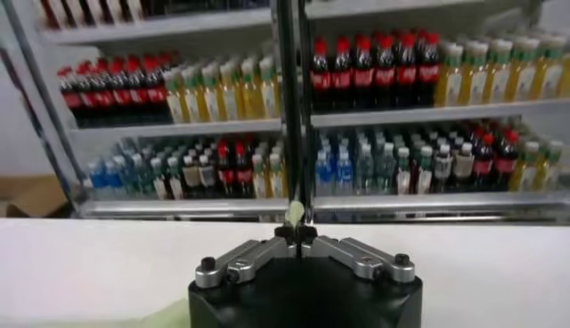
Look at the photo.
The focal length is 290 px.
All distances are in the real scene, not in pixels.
Any idea how far pixel x=386, y=98 is from pixel x=518, y=260? Roughly is fine. Spell it out. Seventy-nine centimetres.
Depth comparison between pixel x=198, y=189 and pixel x=553, y=237: which is farther? Pixel x=198, y=189.
Is pixel x=386, y=98 further back in the scene than pixel x=518, y=260? Answer yes or no. Yes.
Camera distance of pixel x=450, y=102? Roughly is fine. Spell it out. Ninety-nine centimetres.
